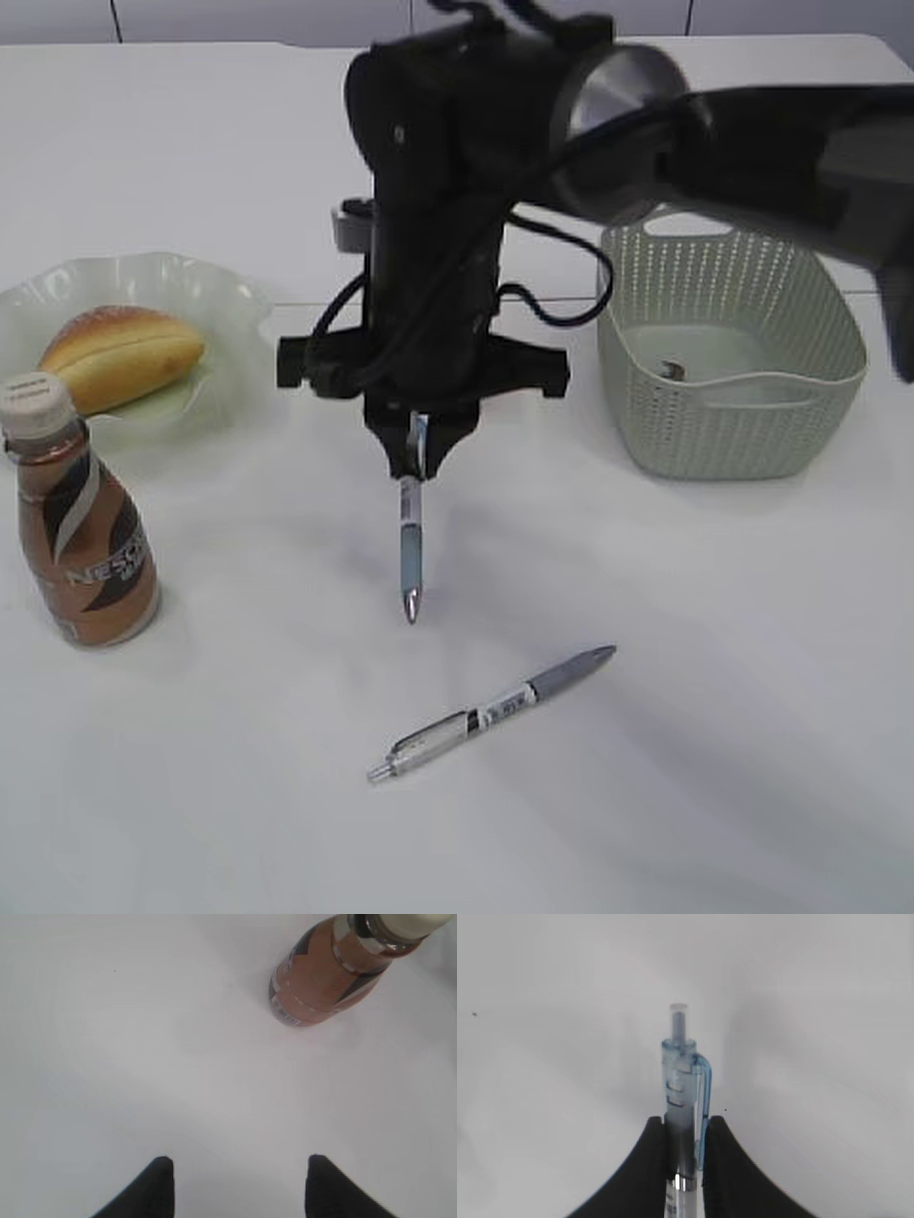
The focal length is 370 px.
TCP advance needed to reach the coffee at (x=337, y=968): 4.6 inches
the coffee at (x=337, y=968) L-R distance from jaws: 2.1 inches right
